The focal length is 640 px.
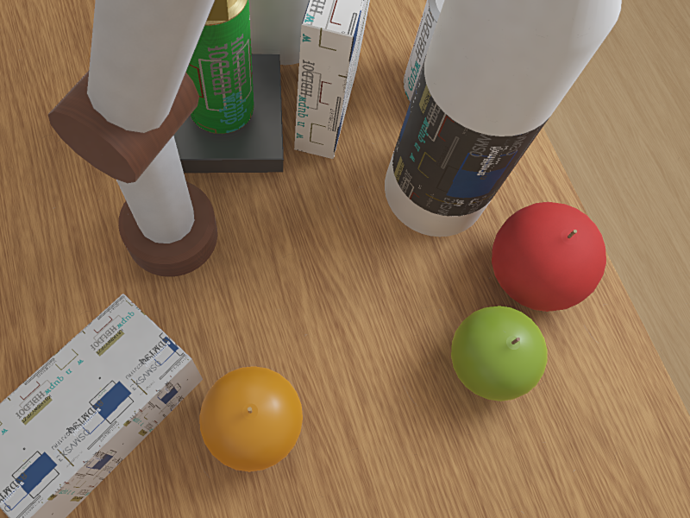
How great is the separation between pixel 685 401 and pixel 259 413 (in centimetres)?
126.5

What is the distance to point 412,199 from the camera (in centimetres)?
49.6

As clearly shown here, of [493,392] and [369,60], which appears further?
[369,60]

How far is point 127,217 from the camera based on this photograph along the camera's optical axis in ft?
1.558

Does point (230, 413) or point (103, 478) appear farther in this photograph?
point (103, 478)

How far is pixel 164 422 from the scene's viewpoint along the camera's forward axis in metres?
0.459

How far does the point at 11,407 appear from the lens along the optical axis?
385 mm

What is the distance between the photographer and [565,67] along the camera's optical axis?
0.334 m

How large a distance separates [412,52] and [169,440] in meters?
0.363

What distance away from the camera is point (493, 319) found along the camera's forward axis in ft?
1.482

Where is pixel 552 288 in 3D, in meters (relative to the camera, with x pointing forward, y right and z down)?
(0.461, 0.148, 0.021)

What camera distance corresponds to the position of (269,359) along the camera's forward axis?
0.483m

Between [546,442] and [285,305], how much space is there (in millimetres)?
222

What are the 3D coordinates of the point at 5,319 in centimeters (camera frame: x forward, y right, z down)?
(47.3, -24.9, 4.5)

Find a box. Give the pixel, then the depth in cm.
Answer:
[327,71], 44.4 cm

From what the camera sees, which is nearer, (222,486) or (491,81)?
(491,81)

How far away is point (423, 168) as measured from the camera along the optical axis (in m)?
0.455

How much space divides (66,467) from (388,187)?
0.308 meters
